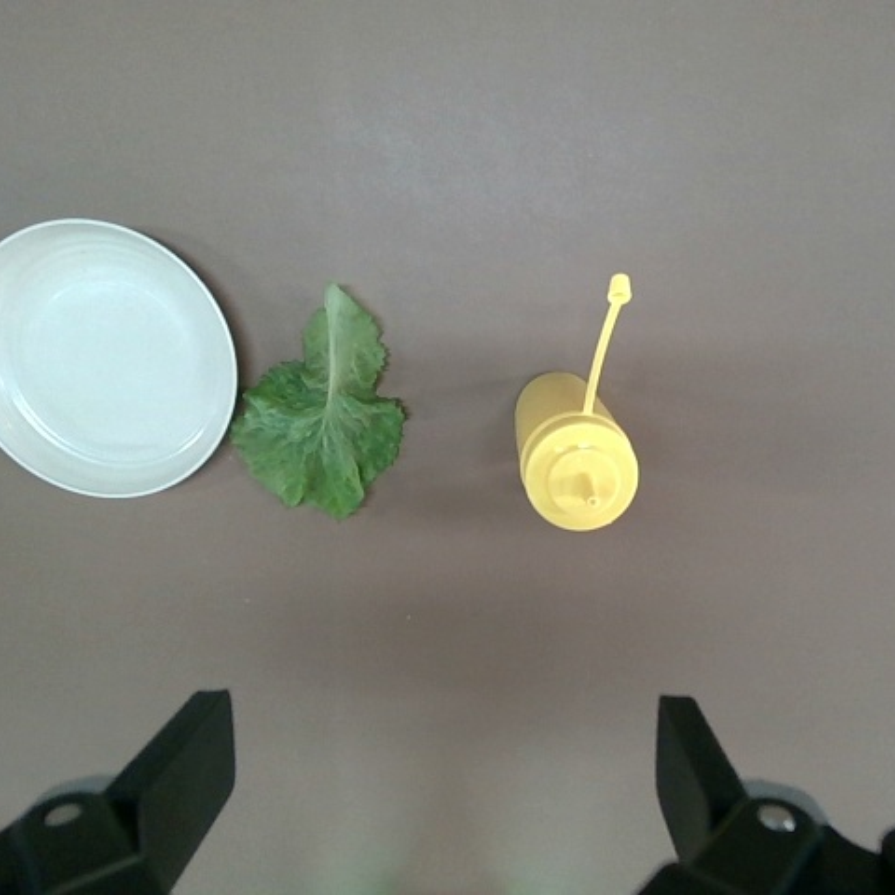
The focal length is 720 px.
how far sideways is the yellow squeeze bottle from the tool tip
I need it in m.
Right 0.053 metres.
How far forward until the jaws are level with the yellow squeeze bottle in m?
0.223 metres.
